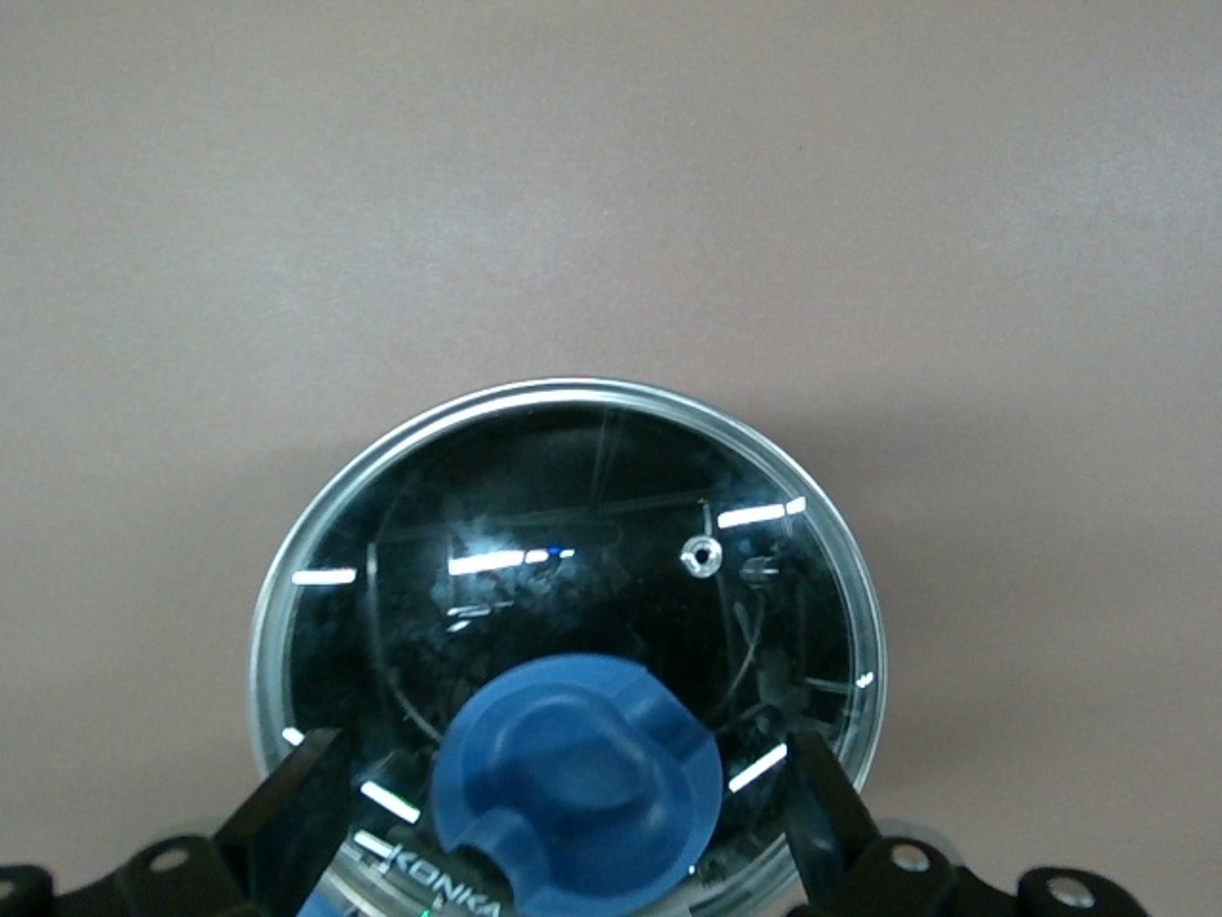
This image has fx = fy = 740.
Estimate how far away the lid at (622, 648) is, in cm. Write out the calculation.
True size ≈ 16.7 cm
Edge pixels: (252, 648), (881, 648)
Apparent size = 881 - 252 = 629 px
Distance = focal length * true size / apparent size = 740 * 16.7 / 629 = 19.6 cm
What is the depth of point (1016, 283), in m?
0.283
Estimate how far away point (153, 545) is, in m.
0.270
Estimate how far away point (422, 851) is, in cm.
20.8
